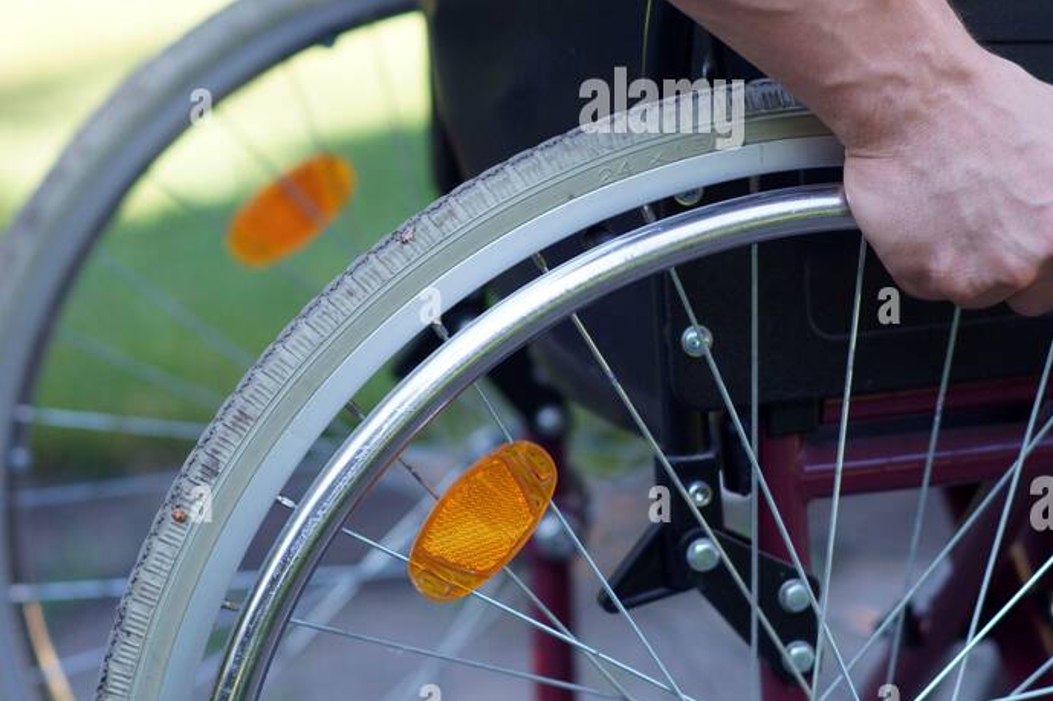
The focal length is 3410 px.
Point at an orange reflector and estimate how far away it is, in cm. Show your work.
Location: (483, 521)
Endpoints: (421, 593), (543, 451)
Size in pixels = √((543 − 421)² + (593 − 451)²) = 187 px
Physical size ≈ 7.7 cm
Distance from the camera = focal length × physical size / size in pixels = 3410 × 7.7 / 187 = 140.4 cm
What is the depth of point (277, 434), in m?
1.351
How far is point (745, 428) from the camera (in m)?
1.460
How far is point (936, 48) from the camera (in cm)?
134.7
